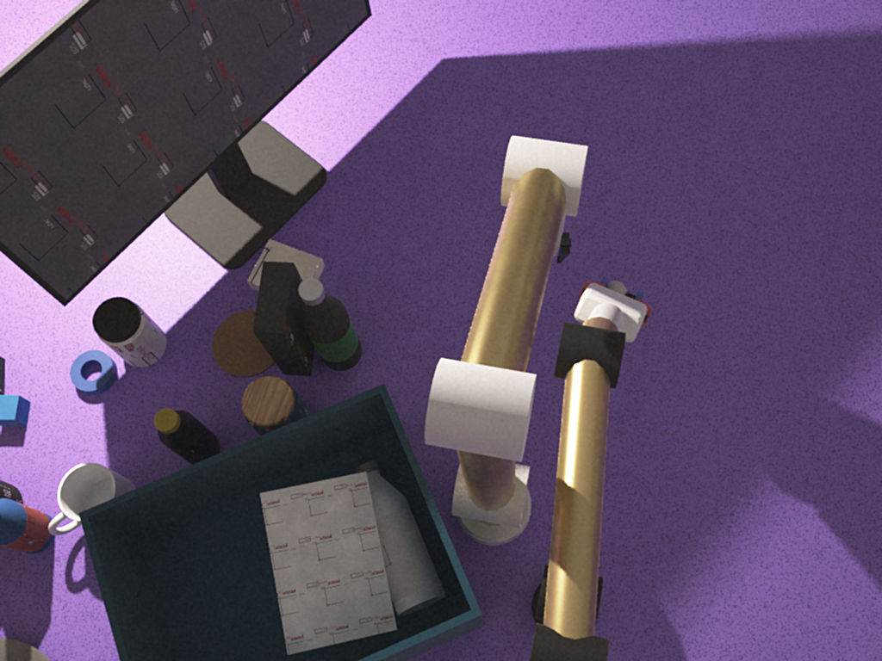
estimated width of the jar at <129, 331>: 0.07 meters
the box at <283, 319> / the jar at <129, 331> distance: 0.24 meters
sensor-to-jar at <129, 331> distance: 1.31 meters
